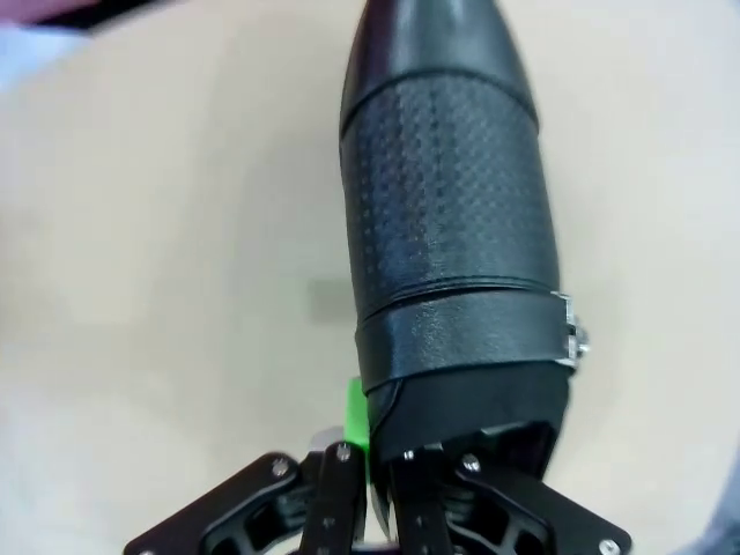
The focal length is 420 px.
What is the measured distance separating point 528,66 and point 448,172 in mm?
176

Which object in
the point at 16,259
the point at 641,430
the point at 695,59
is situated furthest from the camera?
the point at 641,430

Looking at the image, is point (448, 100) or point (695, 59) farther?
point (695, 59)

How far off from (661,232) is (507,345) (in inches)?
9.32

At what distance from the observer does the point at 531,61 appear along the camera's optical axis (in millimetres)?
215

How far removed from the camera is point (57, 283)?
9.77 inches

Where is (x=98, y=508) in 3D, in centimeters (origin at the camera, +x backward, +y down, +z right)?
(-30.5, 21.4, -26.2)

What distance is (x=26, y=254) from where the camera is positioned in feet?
0.794

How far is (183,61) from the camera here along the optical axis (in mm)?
212

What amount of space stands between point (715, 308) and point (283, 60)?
36.5cm

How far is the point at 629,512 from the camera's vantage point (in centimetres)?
31.0

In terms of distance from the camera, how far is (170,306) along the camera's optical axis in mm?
254

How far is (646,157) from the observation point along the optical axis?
0.231 metres

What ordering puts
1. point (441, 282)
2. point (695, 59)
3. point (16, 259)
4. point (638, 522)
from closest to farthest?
1. point (441, 282)
2. point (695, 59)
3. point (16, 259)
4. point (638, 522)

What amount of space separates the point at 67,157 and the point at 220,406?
0.206m

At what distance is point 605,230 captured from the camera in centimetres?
24.4

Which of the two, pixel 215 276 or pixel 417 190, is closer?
pixel 417 190

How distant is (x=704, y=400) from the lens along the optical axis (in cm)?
28.1

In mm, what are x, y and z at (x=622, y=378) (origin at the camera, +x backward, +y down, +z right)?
(-272, 69, 191)

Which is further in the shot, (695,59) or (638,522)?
(638,522)

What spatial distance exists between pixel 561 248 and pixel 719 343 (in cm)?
19.4

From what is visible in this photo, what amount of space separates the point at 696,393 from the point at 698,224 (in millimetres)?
149

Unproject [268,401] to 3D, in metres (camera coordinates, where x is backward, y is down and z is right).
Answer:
(-0.272, 0.078, -0.069)
